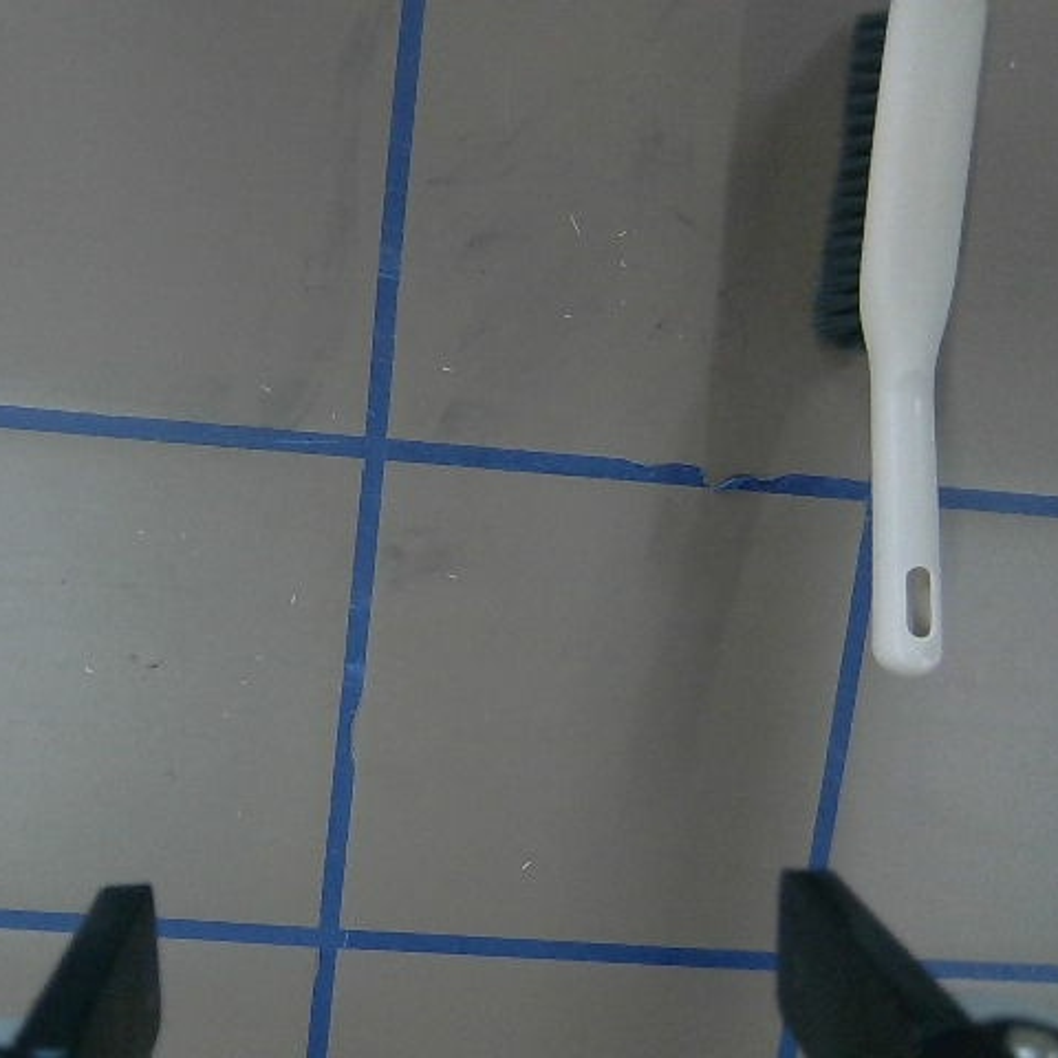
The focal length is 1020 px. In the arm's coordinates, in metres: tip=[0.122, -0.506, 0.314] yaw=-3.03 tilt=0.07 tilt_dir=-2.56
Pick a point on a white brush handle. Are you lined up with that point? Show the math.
White brush handle: pixel (924, 115)
Where the gripper would land: (374, 608)
Offset right in the image ≈ 0.217 m
Offset up in the image ≈ 0.200 m
Image right, in the arm's axes = (cos(yaw), sin(yaw)) = (cos(-3.03), sin(-3.03)) = (-0.994, -0.111)
Image up, in the arm's axes = (-sin(yaw), cos(yaw)) = (0.111, -0.994)
Move = offset right · image right + offset up · image up = 0.217 · (-0.994, -0.111) + 0.200 · (0.111, -0.994) = (-0.193, -0.223) m
Target = tip + move = (0.122, -0.506) + (-0.193, -0.223) = (-0.071, -0.729) m
Length of the move = √((-0.193)² + (-0.223)²) = 0.295 m
Lined up (within 0.02 m)? 0.295 ≥ 0.02, so no
